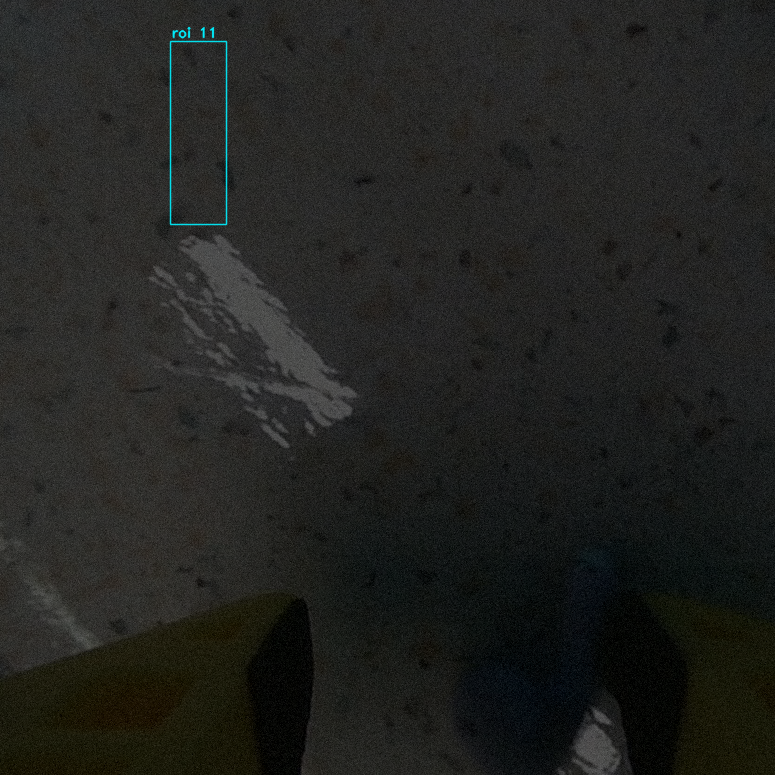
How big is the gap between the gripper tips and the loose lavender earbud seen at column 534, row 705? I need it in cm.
1.5

